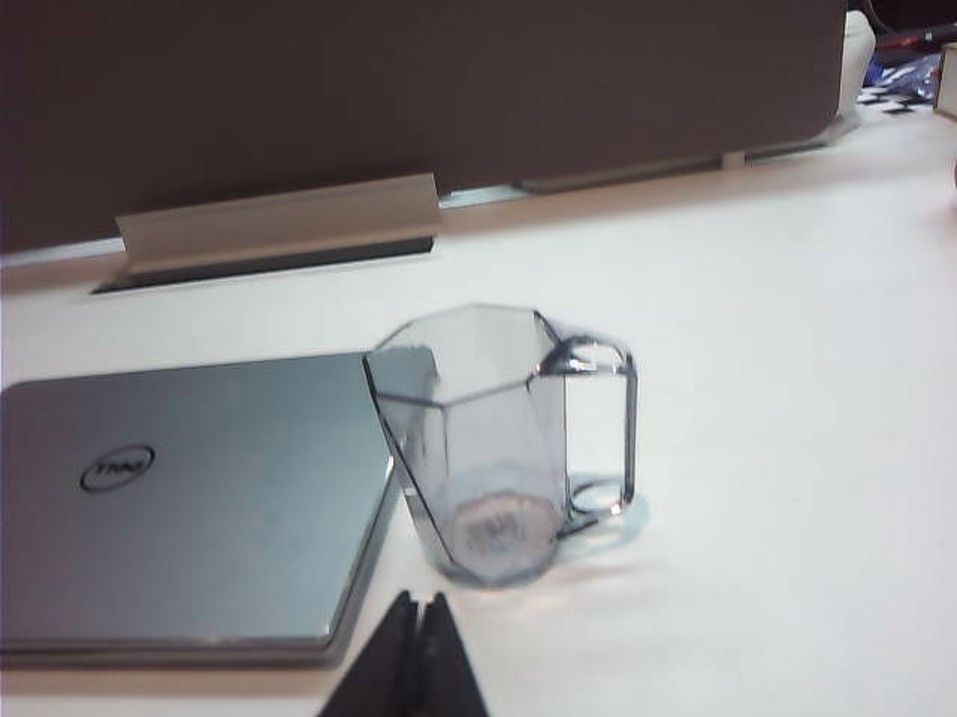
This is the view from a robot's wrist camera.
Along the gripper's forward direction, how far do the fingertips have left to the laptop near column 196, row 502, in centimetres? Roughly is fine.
Something like 19 centimetres.
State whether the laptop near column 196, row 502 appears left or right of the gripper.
Left, judging by the image.
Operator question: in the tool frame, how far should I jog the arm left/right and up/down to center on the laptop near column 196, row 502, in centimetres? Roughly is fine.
Shift 14 centimetres left and 16 centimetres down.
